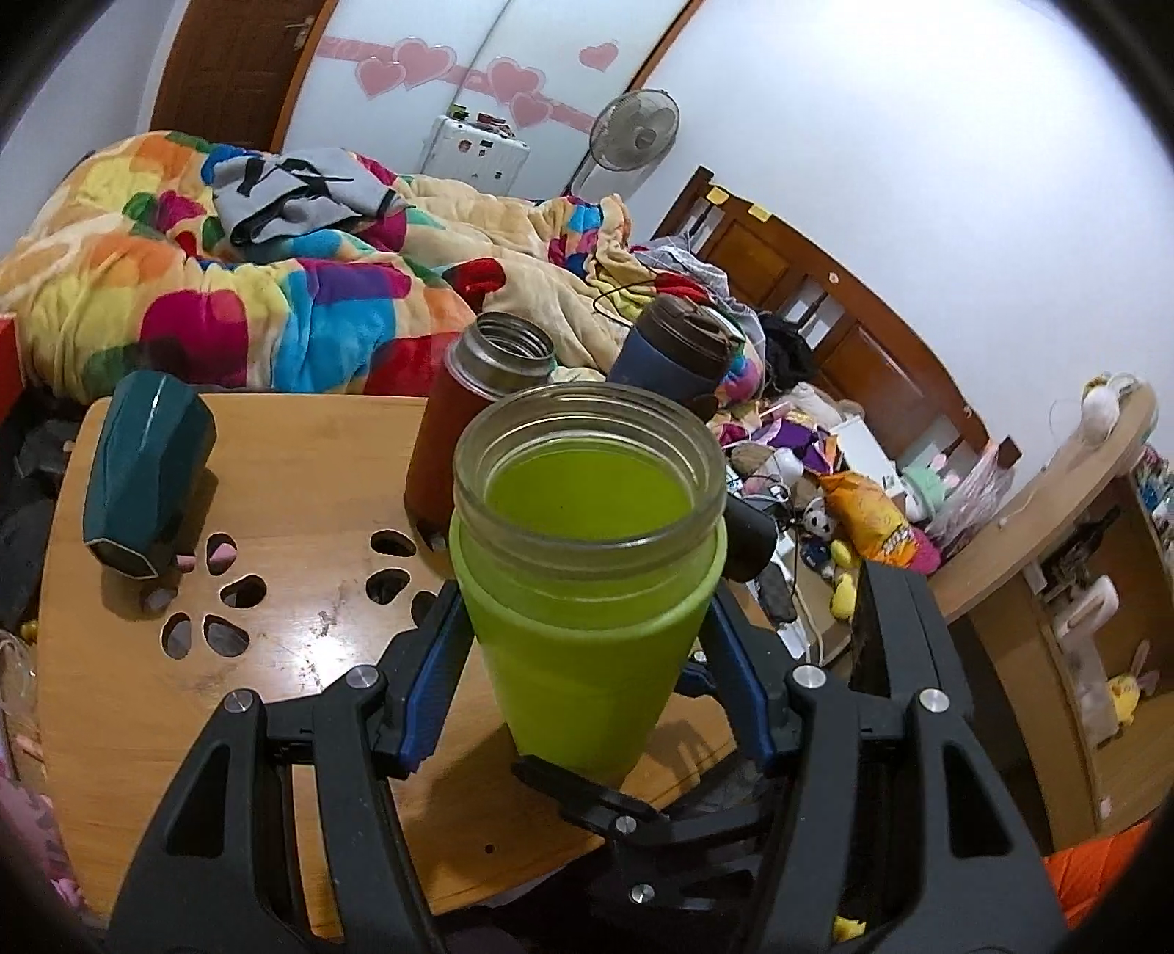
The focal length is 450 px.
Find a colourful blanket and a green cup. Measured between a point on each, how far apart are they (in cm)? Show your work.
Colourful blanket: pixel (381, 326), depth ≈ 46.6 cm
Green cup: pixel (577, 630), depth ≈ 8.5 cm
Difference across the image ≈ 31.3 cm
Depth difference = 46.6 - 8.5 = 38.1 cm
Straight-line distance = sqrt(difference across the image^2 + depth difference^2) = sqrt(31.3^2 + 38.1^2) = 49.3 cm
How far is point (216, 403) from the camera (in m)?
0.24
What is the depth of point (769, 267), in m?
1.32
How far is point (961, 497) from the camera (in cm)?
84.1
